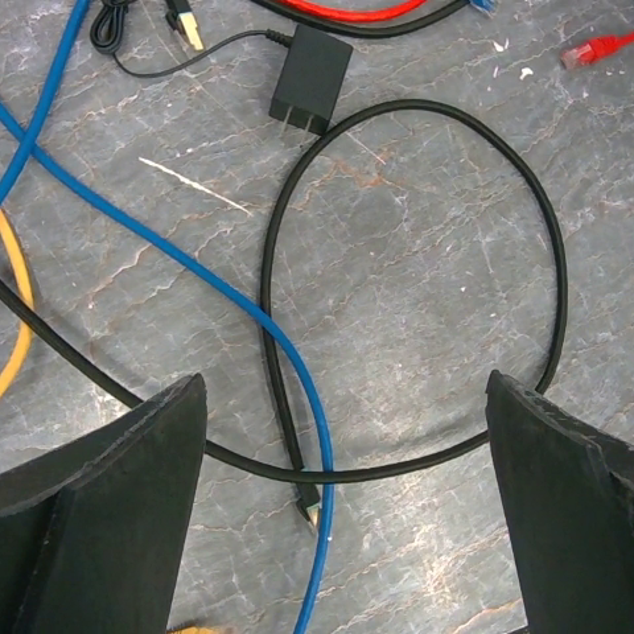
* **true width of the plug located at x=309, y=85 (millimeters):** 34
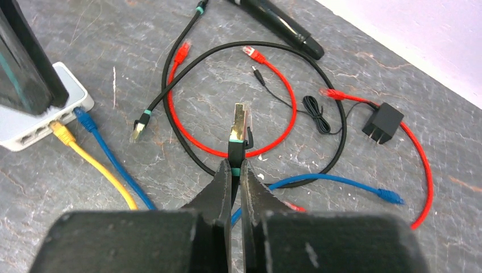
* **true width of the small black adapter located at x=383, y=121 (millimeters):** 38
